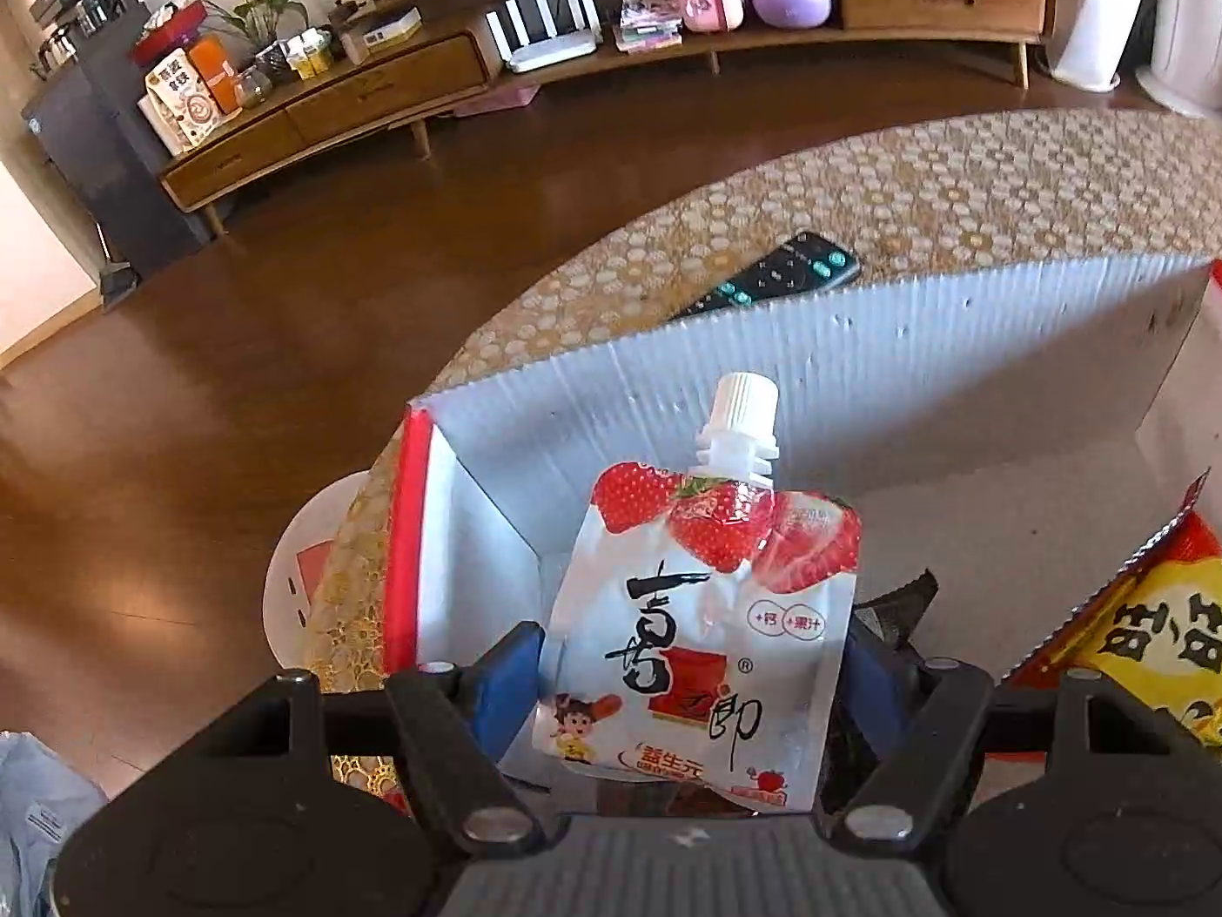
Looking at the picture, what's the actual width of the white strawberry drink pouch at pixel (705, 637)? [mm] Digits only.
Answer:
61
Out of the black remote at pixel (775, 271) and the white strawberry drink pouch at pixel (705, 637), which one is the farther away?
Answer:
black remote
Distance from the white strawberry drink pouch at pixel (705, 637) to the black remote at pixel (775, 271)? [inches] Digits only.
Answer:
9.1
